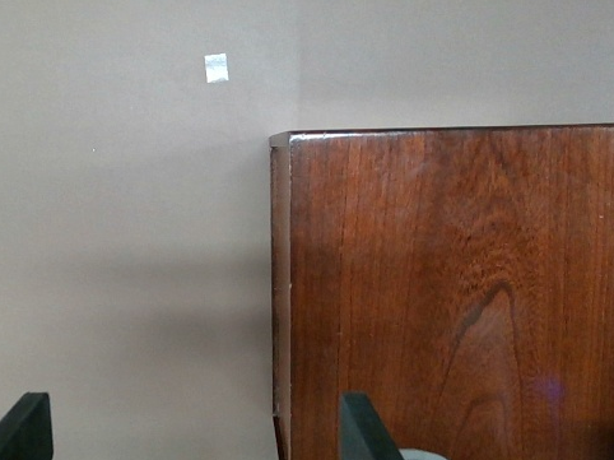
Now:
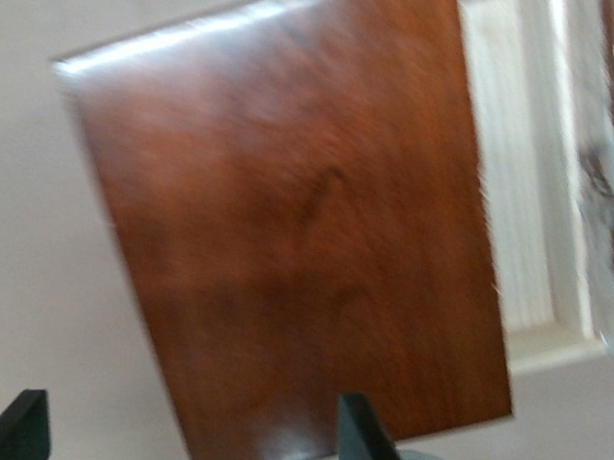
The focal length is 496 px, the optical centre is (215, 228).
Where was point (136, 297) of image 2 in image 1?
[291, 357]
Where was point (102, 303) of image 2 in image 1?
[185, 346]
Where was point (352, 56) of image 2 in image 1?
[545, 191]
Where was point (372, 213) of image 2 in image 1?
[526, 330]
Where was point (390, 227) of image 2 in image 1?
[539, 346]
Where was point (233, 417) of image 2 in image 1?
out of view
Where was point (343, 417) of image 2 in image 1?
on the gripper
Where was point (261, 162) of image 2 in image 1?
[442, 262]
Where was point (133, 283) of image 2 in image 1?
[292, 343]
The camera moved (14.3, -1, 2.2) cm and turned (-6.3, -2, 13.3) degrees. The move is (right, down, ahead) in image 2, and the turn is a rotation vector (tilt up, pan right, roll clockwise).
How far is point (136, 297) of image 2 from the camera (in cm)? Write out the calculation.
In image 1: (291, 357)
Lens distortion: small
With the camera's turn undone = (291, 357) rotated by (6.3, 2, -13.3) degrees = (328, 279)
Parallax in x = 328 - 136 = 192 px
Pixels from centre = 328 - 215 = 113 px
Depth = (focal length × move right - pixels from centre × move ahead) / parallax = (496 × 14.3 - 113 × 2.2) / 192 = (7092.8 - 248.6) / 192 = 6844.2 / 192 = 35.6 cm
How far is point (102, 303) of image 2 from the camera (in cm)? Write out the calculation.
In image 1: (185, 346)
Lens distortion: small
With the camera's turn undone = (185, 346) rotated by (6.3, 2, -13.3) degrees = (224, 292)
Parallax in x = 224 - 102 = 122 px
Pixels from centre = 224 - 215 = 9 px
Depth = (focal length × move right - pixels from centre × move ahead) / parallax = (496 × 14.3 - 9 × 2.2) / 122 = (7092.8 - 19.8) / 122 = 7073 / 122 = 58.0 cm
